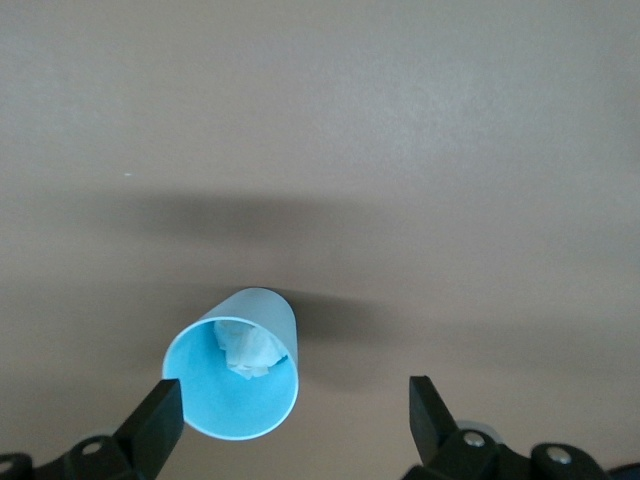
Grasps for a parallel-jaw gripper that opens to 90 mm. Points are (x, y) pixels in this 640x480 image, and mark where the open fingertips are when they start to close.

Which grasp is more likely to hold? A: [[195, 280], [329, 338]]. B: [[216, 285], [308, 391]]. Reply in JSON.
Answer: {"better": "B", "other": "slips"}

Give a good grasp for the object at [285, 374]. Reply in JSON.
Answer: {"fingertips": [[200, 298], [310, 350]]}

